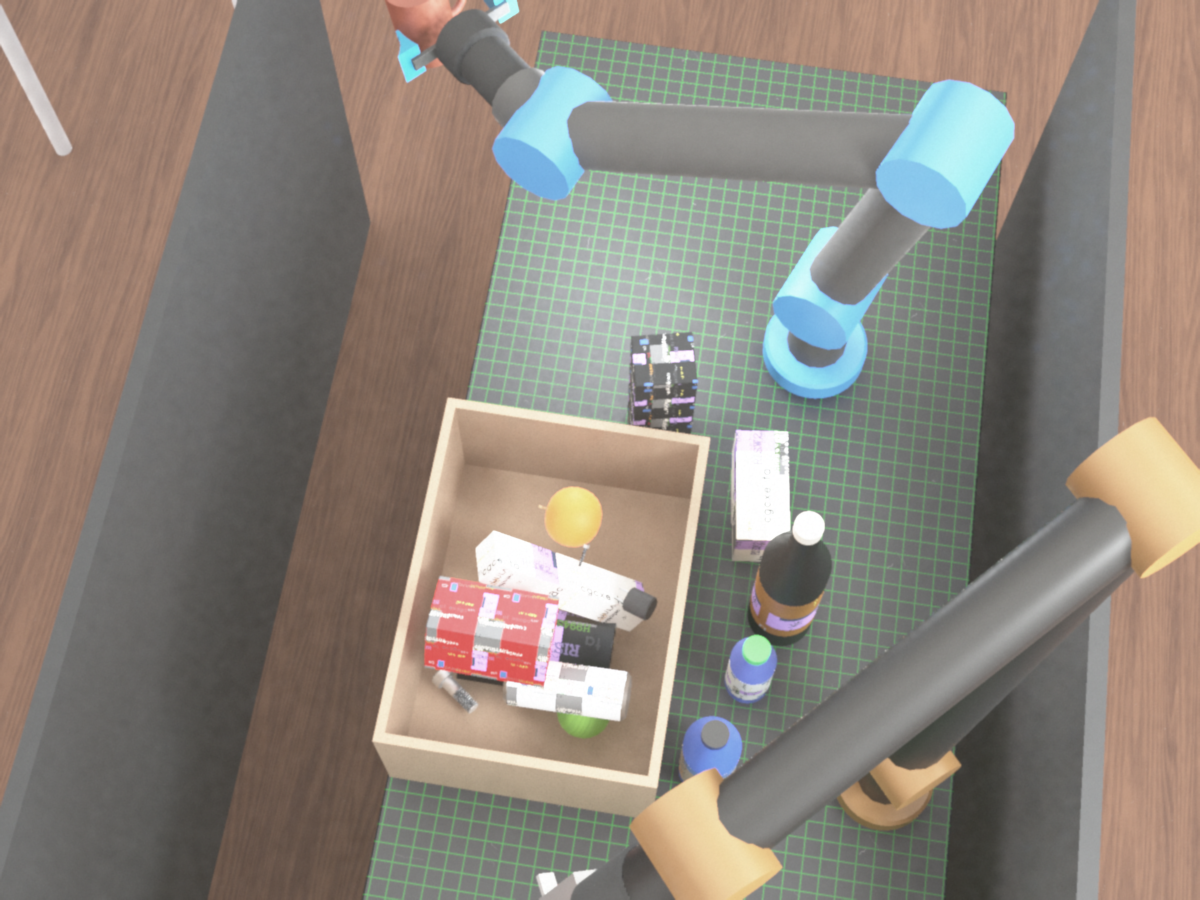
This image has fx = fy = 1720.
Question: How much is the distance from pixel column 611, row 518 to the bottle at column 750, row 669, in m?
Answer: 0.29

Question: What is the distance between the camera and the box at column 491, row 631, in m?
Answer: 1.81

Question: I'm wondering how far pixel column 581, row 598 is from the box at column 491, row 631. Answer in m.
Answer: 0.14

Question: Would you say the bottle at column 750, row 669 sits under 3 m away from the camera?
Answer: Yes.

